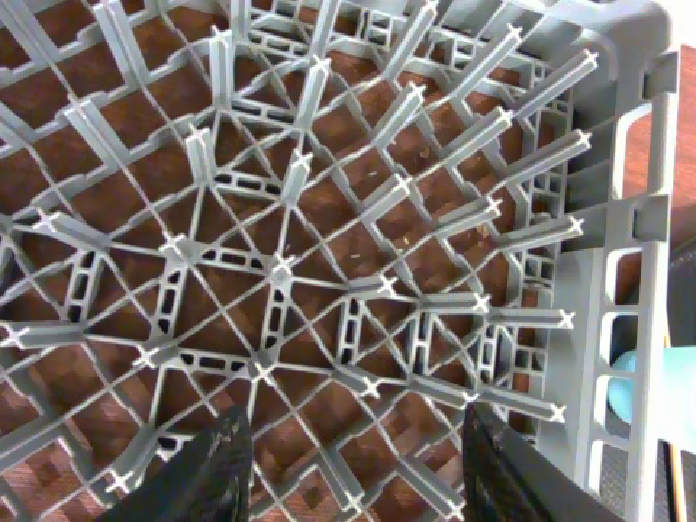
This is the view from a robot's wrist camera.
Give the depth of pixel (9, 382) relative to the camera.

26.7 cm

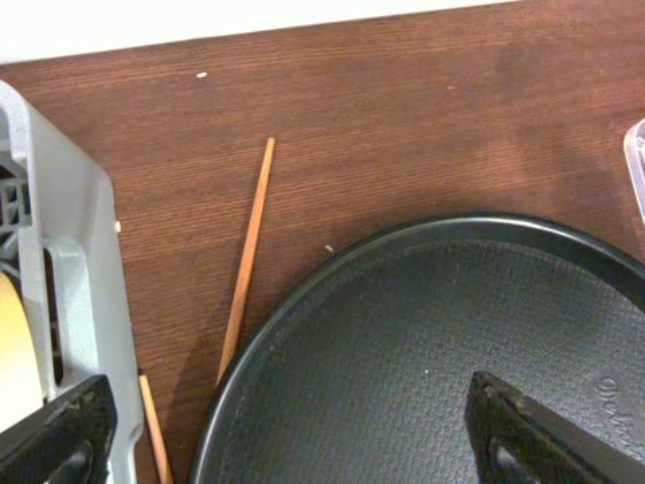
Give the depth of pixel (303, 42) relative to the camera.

32.2 cm

